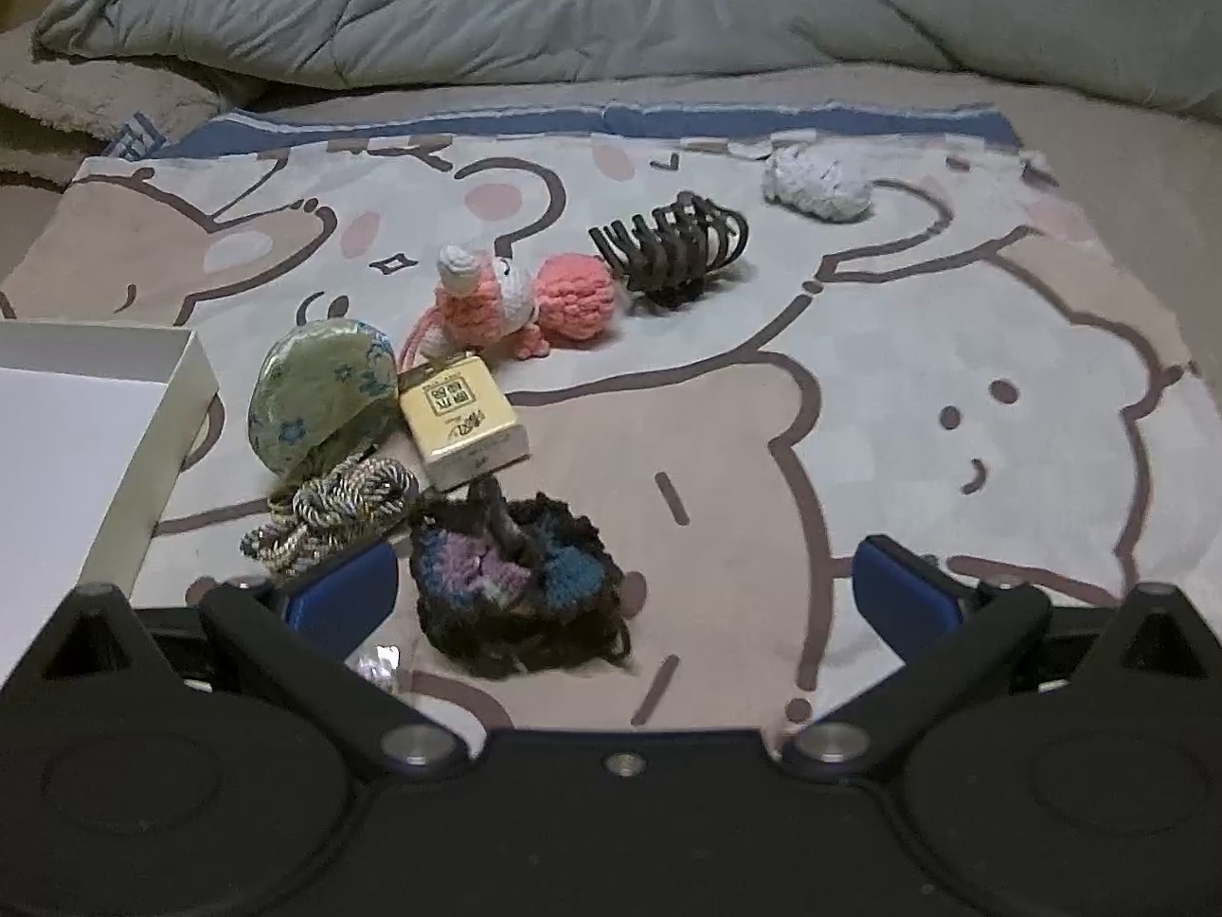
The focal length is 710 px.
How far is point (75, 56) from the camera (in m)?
0.577
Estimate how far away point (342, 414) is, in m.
0.337
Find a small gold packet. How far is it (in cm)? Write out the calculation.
Location: (465, 429)
Opposite edges: (414, 439), (509, 403)
Size in pixels = sqrt((509 - 414)**2 + (439 - 403)**2) = 102 px
Actual size ~ 5.3 cm
Depth = focal length * actual size / size in pixels = 710 * 5.3 / 102 = 36.9 cm
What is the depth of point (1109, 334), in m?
0.410
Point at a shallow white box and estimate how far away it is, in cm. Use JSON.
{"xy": [28, 519], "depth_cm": 32.3}
